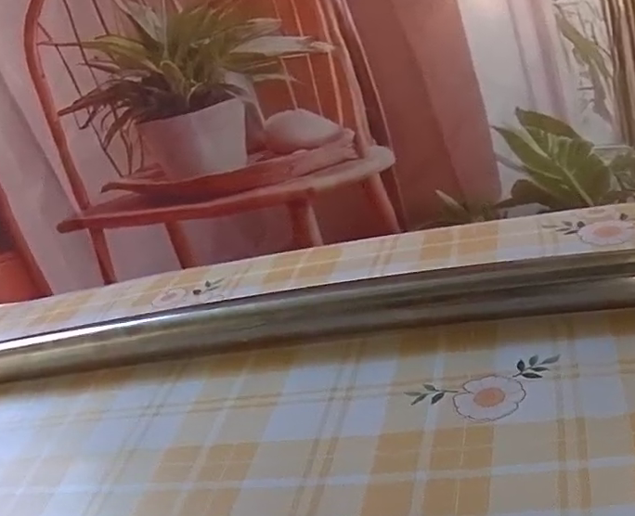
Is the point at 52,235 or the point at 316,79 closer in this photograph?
the point at 316,79

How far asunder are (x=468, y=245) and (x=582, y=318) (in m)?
0.120

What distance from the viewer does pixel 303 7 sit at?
0.709 metres

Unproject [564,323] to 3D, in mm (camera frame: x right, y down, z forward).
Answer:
(120, 27, 322)

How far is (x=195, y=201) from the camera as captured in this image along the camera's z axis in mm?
861

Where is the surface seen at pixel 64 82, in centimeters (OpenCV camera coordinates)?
(-30.8, -23.4, 82.0)

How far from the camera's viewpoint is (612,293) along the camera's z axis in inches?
12.21

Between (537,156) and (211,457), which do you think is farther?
(537,156)

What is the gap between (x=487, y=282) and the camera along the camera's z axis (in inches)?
13.03

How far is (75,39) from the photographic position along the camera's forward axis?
30.96 inches

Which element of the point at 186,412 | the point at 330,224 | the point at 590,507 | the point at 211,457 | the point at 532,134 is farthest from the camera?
the point at 330,224

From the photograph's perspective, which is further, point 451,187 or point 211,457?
point 451,187

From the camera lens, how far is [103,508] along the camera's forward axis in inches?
11.64

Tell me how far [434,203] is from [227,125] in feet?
0.824

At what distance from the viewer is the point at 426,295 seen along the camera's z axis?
1.122 feet

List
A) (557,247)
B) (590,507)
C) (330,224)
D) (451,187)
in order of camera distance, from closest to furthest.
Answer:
1. (590,507)
2. (557,247)
3. (451,187)
4. (330,224)

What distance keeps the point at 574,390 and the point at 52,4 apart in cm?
74.4

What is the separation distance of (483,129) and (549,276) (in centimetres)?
43.5

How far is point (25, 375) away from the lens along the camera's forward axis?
1.432 ft

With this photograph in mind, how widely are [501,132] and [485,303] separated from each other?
1.422 ft

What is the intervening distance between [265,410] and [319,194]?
50.6 cm

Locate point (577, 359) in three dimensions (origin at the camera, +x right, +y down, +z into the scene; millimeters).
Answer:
(117, 41, 295)

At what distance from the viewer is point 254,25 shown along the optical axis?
73.1 cm
